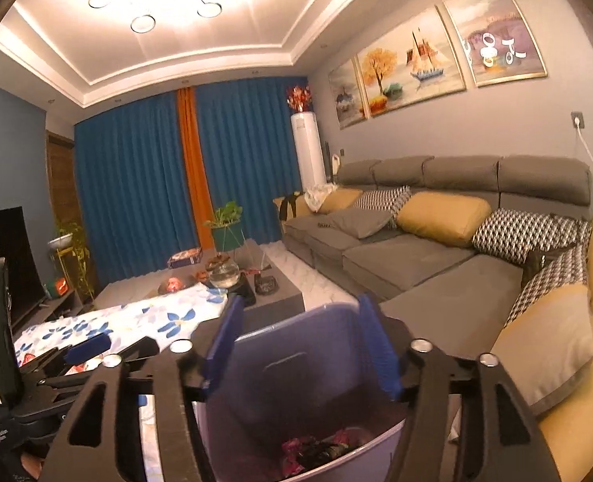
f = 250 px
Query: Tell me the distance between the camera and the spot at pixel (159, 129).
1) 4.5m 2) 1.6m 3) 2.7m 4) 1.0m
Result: 3
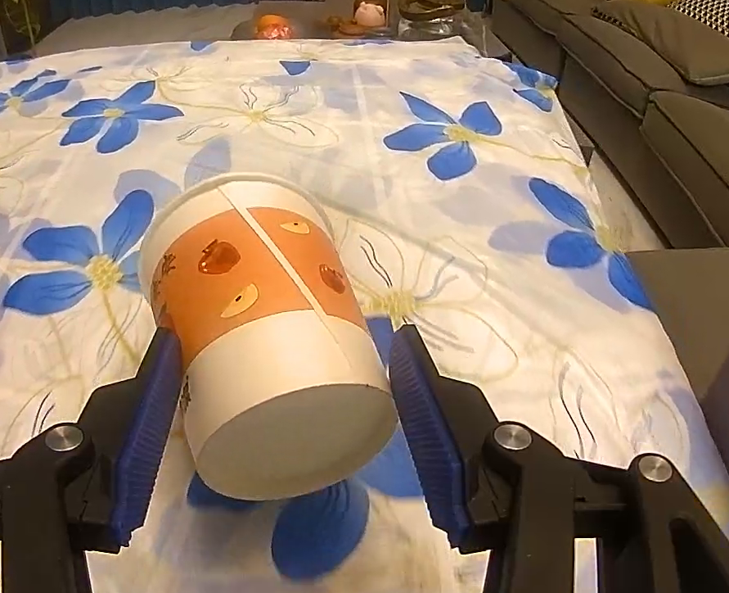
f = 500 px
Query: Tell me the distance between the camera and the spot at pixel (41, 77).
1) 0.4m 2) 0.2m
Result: 1
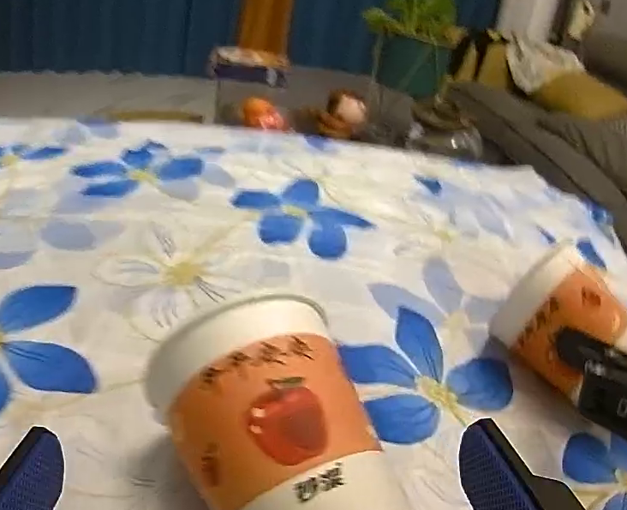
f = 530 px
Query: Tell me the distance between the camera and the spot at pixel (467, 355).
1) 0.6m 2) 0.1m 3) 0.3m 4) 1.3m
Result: 3
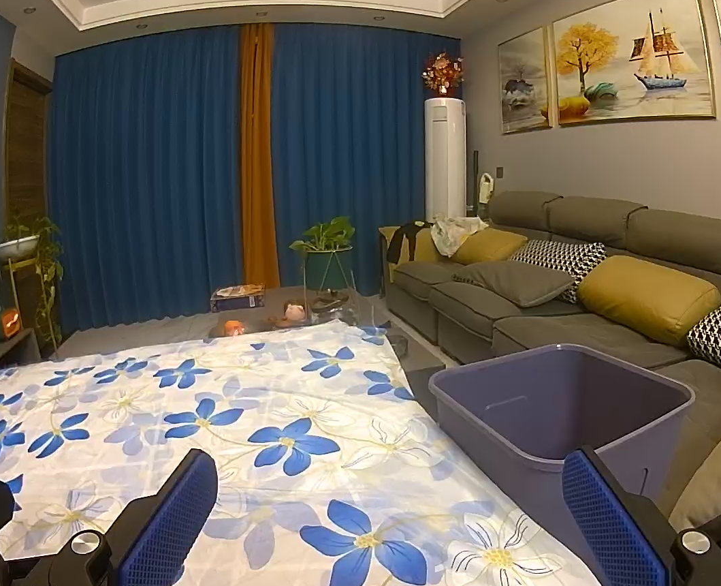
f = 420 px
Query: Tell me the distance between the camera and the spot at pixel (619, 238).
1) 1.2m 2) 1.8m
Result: 2
